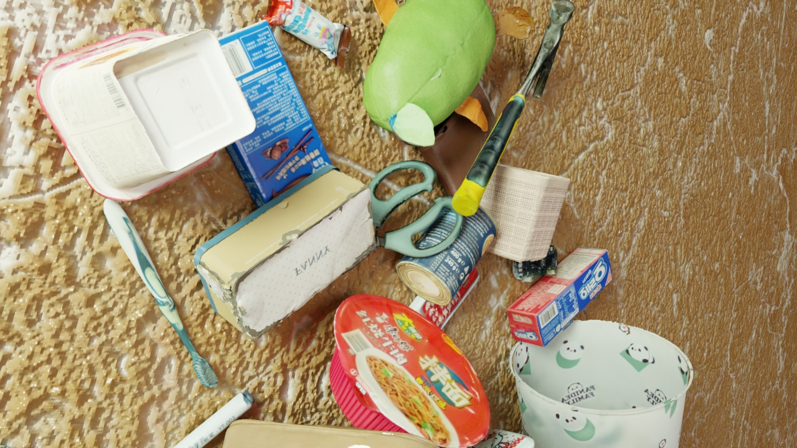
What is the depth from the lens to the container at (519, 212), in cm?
73.3
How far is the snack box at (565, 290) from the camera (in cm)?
85.9
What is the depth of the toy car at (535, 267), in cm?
82.7
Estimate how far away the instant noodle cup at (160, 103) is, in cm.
41.9
